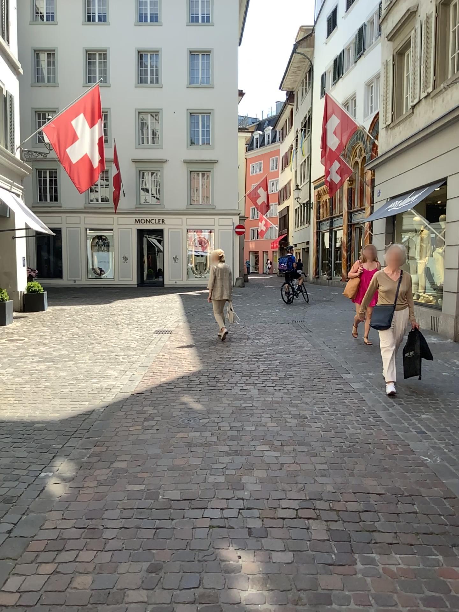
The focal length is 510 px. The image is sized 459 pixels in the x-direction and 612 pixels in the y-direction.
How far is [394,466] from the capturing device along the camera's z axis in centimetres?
373

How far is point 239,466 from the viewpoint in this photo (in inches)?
143

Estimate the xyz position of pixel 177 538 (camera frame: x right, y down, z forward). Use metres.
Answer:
(-0.29, 1.26, 2.74)

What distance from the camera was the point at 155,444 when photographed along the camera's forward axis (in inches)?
160

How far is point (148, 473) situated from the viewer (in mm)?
3537

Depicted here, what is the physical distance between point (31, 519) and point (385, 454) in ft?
8.35

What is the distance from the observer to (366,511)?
3053 millimetres

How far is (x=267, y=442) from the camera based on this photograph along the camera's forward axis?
409cm

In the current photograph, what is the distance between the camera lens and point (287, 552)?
2.61 metres

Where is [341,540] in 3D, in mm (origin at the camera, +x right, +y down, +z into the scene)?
(597, 1266, 2732)

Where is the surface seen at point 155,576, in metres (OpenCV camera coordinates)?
(-0.36, 1.30, 2.43)

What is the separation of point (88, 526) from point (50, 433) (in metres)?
1.67

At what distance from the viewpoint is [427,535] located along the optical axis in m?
2.81

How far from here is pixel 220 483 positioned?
3.38 m
